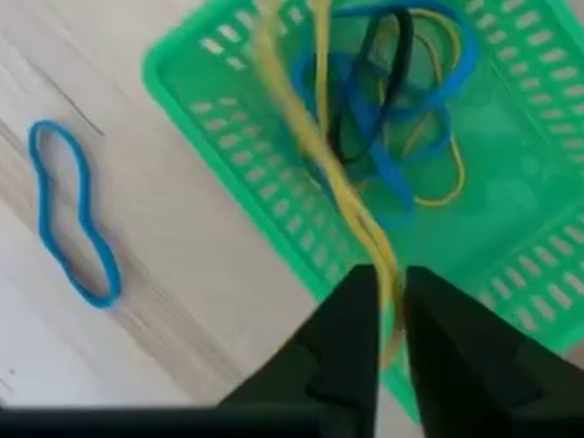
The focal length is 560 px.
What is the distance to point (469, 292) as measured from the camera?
0.222 m

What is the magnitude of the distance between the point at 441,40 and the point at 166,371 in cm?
17.9

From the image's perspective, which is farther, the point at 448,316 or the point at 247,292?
the point at 247,292

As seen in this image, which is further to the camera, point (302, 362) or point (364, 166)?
point (364, 166)

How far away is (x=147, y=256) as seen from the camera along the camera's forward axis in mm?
241

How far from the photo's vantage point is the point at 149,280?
0.243 m

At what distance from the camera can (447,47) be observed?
0.207 meters

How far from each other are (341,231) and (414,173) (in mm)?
38

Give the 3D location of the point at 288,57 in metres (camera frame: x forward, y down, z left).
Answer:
(0.211, -0.061, 0.001)

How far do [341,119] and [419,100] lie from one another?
0.031m

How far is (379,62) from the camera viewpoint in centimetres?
20.9

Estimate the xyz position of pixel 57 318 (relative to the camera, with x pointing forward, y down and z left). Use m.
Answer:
(0.251, 0.042, 0.100)

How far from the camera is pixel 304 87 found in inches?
8.36

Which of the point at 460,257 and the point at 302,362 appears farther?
the point at 460,257

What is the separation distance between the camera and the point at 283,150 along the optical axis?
0.718 ft

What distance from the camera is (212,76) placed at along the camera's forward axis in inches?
7.59

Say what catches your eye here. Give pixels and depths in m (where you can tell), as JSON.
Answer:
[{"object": "yellow rubber band", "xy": [310, 112]}, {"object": "green basket", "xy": [572, 225], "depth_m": 0.210}]

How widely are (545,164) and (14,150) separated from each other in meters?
0.215
